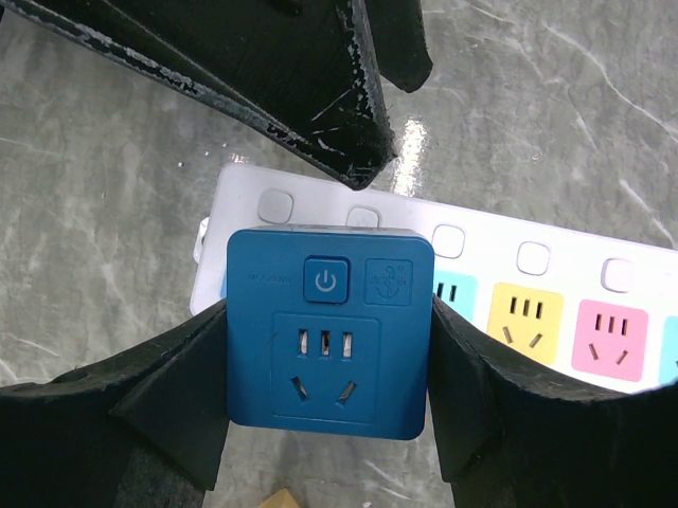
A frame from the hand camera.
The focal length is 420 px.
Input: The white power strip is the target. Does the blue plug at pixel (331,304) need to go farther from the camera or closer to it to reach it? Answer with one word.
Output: farther
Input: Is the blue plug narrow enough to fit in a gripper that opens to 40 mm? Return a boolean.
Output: false
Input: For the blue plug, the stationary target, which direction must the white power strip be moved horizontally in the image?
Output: left
